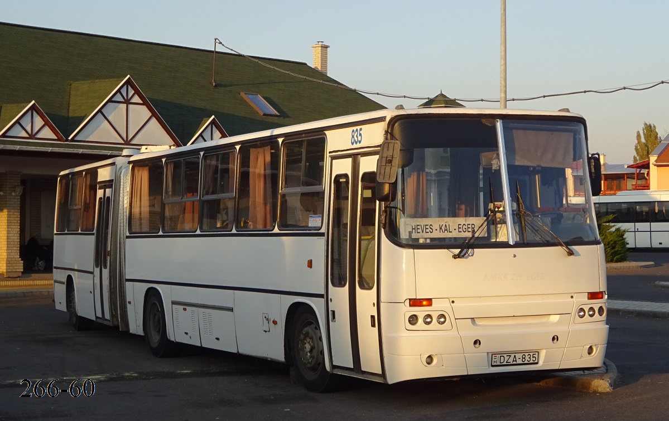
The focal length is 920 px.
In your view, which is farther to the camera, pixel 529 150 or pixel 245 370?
pixel 245 370

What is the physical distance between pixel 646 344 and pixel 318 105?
28.6 metres

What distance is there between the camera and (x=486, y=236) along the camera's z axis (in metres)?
9.14

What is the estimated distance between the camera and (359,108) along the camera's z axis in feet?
137

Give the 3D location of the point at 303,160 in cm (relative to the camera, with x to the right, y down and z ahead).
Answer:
(-36, -58, 1071)

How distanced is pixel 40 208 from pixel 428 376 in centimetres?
2751

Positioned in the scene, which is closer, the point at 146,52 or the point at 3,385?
the point at 3,385

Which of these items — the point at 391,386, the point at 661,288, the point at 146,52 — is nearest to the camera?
the point at 391,386

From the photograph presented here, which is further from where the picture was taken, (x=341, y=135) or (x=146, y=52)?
(x=146, y=52)

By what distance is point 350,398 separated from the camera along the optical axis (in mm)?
9891

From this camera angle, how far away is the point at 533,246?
30.2ft

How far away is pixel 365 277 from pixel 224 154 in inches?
155

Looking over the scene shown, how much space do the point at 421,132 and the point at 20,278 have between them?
23.6 meters

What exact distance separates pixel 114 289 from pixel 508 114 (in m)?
8.68

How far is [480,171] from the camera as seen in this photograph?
9258 mm

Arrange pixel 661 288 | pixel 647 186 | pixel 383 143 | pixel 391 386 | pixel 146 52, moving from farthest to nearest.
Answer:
pixel 647 186, pixel 146 52, pixel 661 288, pixel 391 386, pixel 383 143

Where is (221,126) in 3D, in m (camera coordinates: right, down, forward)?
(-4.19, -3.11, 34.34)

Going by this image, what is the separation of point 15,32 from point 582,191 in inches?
1249

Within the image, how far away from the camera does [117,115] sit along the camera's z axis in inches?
1219

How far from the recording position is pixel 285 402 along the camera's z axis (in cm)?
973

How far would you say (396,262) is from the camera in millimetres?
8914

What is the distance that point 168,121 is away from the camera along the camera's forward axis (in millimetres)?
34031

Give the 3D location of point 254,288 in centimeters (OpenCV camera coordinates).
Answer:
(-100, 97, 1151)
